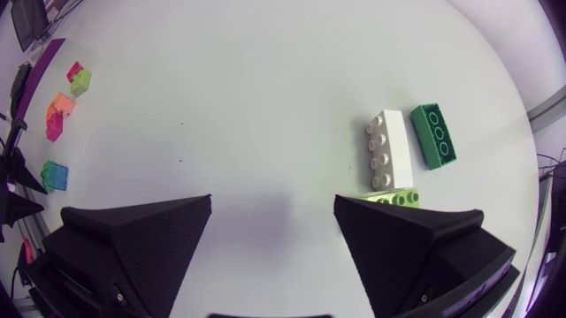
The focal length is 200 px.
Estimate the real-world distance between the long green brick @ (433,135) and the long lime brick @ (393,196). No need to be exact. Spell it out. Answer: eight centimetres
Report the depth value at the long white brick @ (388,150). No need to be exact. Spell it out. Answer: fourteen centimetres
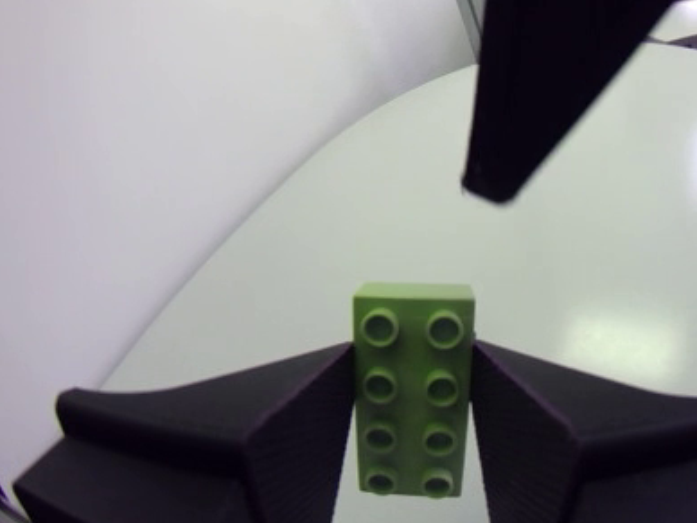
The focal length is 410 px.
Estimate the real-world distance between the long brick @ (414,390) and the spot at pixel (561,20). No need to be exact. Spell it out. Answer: nine centimetres
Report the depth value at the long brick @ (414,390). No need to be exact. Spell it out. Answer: ten centimetres
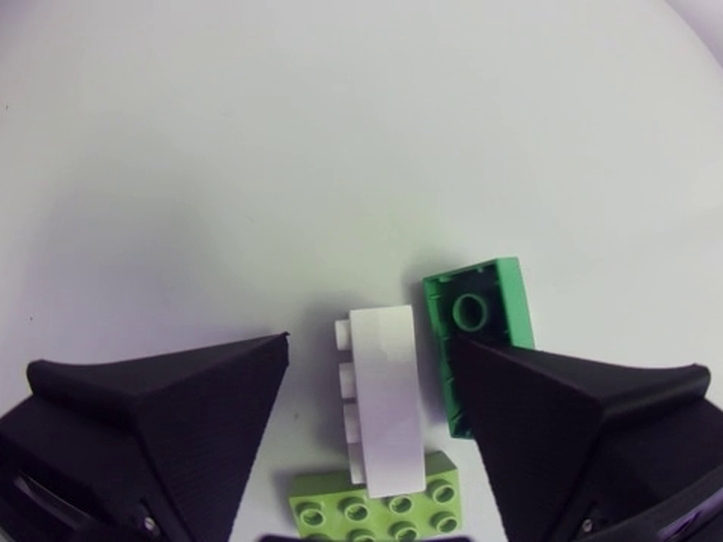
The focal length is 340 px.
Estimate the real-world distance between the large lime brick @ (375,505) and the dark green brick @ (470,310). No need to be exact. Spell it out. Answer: eight centimetres
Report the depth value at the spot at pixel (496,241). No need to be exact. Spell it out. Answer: fourteen centimetres
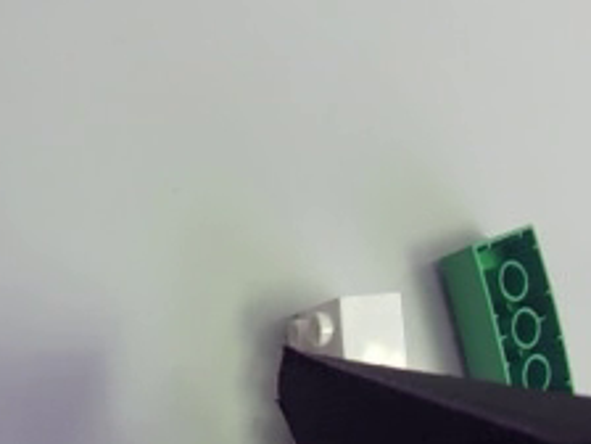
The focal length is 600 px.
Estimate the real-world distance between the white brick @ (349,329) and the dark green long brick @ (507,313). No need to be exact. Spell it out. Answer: seven centimetres
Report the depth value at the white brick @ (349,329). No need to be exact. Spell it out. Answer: sixteen centimetres
